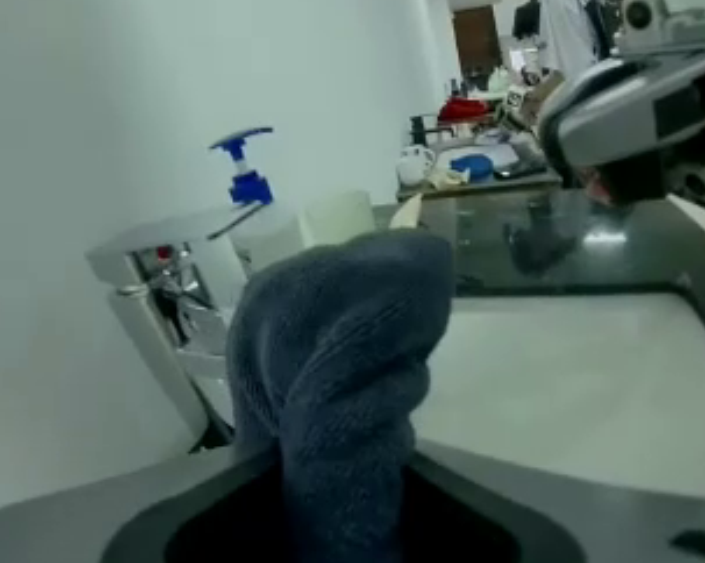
Input: Of the surface at (x=606, y=354) and the surface at (x=347, y=203), which one is farther from the camera? Answer in JSON.
Output: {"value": "surface at (x=347, y=203)"}
Input: Distance of the surface at (x=408, y=170) from the lens, in metres? Answer in JSON.
Output: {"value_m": 1.07}
Input: Compute the depth of the surface at (x=91, y=317) in camera coordinates. (in metres) Answer in JSON.
Output: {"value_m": 0.20}
Input: What's the z-distance of the surface at (x=175, y=3) from the camera, in metres? Answer in JSON.
Output: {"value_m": 0.26}
Input: What's the range from the camera to the surface at (x=29, y=352), in metres? Answer in JSON.
Output: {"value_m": 0.16}
Input: the camera and the surface at (x=73, y=431) more than 0.1 m apart? Answer in JSON.
Output: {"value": true}
